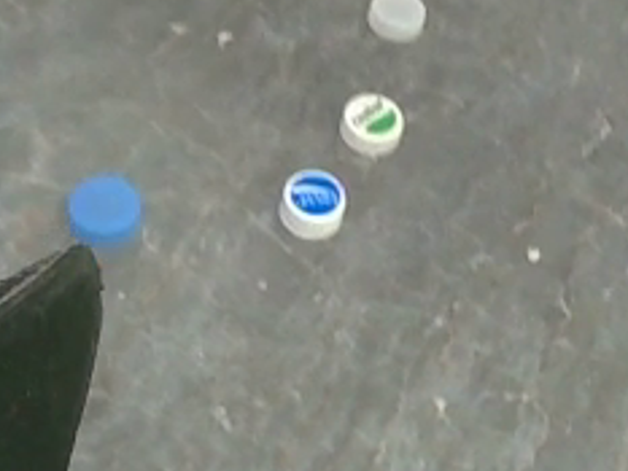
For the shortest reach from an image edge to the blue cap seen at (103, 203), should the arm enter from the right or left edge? left
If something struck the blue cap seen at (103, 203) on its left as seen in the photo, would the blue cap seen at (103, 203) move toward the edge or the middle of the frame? the middle
